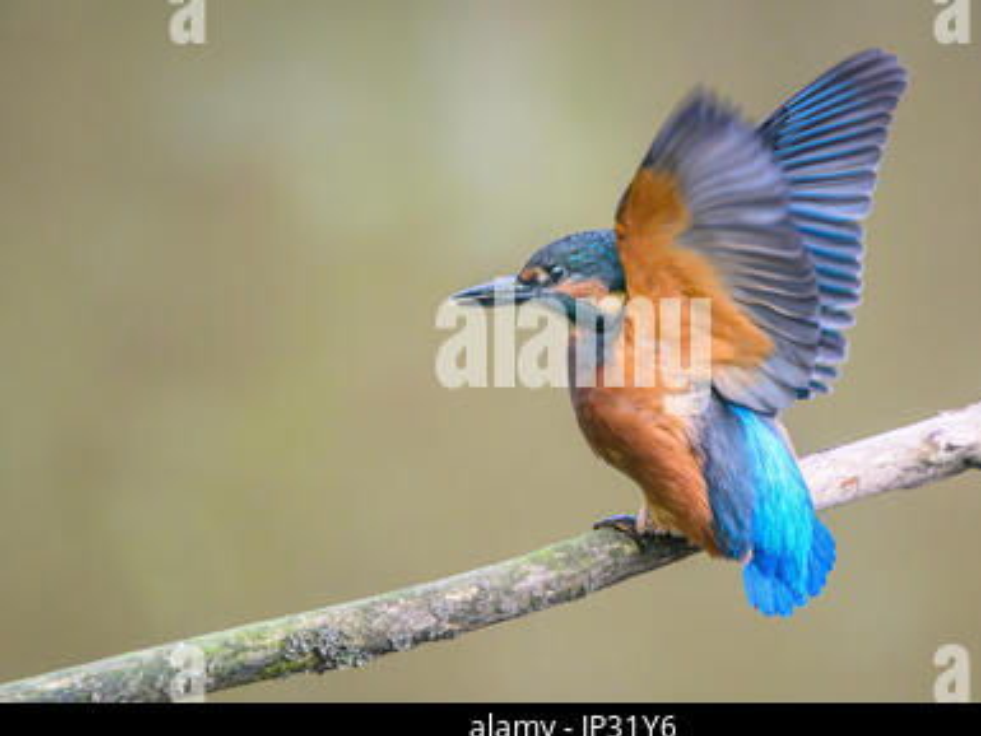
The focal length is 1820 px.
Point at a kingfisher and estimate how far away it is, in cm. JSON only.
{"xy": [752, 314], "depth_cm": 61.0}
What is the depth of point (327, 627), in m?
0.585
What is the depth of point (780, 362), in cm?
62.4
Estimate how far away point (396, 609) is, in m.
0.596
